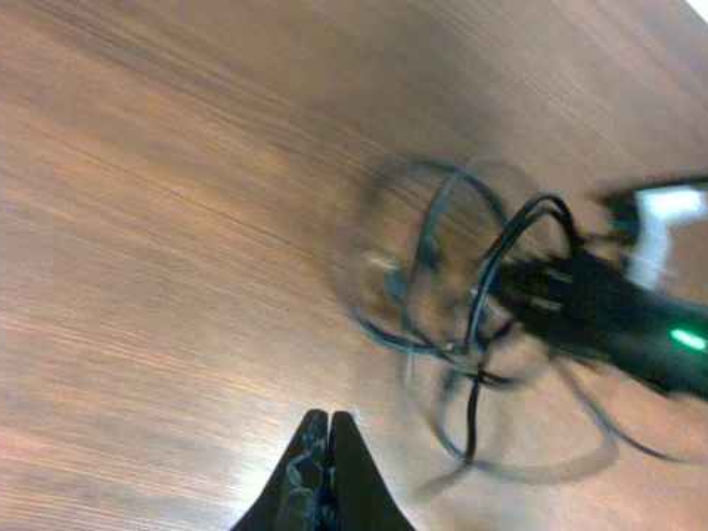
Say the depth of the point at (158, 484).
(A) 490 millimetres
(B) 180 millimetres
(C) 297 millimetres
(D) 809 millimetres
C
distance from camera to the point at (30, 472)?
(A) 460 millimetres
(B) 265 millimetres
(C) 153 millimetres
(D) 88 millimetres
B
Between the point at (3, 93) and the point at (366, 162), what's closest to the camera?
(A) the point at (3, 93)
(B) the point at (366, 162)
A
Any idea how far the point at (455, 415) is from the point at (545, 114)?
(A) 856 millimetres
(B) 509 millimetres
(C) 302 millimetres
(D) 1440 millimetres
C
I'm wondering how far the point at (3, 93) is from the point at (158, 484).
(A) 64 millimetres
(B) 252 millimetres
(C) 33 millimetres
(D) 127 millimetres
B
